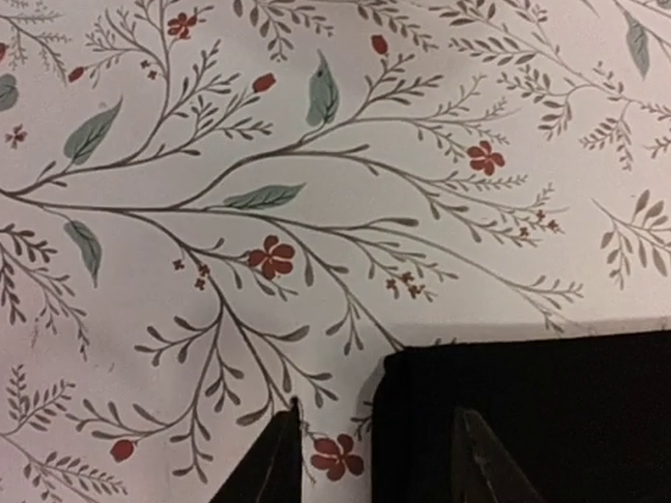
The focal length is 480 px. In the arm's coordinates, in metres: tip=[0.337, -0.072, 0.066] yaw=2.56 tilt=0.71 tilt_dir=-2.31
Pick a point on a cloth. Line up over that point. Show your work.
Cloth: at (632, 421)
Going straight down, the gripper lands at: (353, 385)
Gap right in the picture ≈ 0.117 m
Gap up in the picture ≈ -0.026 m
Picture right, in the arm's axes = (cos(yaw), sin(yaw)) = (cos(2.56), sin(2.56)) = (-0.836, 0.549)
Picture up, in the arm's axes = (-sin(yaw), cos(yaw)) = (-0.549, -0.836)
Move = gap right × picture right + gap up × picture up = 0.117 × (-0.836, 0.549) + (-0.026) × (-0.549, -0.836) = (-0.084, 0.086) m
Target = tip + move = (0.337, -0.072) + (-0.084, 0.086) = (0.253, 0.014) m
Distance to move = √((-0.084)² + 0.086²) = 0.120 m
Already lined up (within 0.02 m)? 0.120 ≥ 0.02, so no
